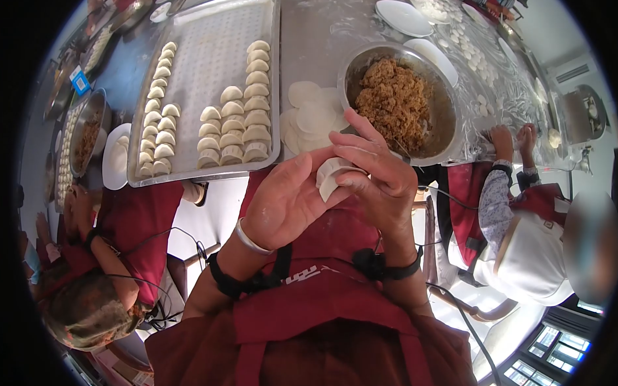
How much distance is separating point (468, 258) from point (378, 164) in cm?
50.1

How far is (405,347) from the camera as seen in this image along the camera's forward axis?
0.510 feet

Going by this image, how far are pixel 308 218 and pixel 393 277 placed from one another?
0.540ft

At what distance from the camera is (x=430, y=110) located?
402 mm

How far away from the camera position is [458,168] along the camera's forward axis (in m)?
0.504

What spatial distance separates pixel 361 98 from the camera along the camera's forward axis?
374mm

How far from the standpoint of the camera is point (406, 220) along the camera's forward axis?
0.714 feet

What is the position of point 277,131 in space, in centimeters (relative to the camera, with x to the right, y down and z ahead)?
(-5.8, -11.0, 35.1)

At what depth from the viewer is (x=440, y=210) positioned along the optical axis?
0.563 metres

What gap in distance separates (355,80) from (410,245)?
14.11 inches

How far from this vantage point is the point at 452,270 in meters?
0.520

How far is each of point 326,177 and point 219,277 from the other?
19.7 centimetres

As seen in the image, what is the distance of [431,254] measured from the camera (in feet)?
1.963

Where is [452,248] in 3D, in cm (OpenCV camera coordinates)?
(42.9, 16.9, 48.2)

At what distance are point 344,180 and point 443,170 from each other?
0.557 m

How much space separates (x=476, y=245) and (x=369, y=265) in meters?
0.378

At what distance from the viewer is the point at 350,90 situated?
39.1cm

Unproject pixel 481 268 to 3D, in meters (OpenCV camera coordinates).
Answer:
(0.459, 0.205, 0.365)
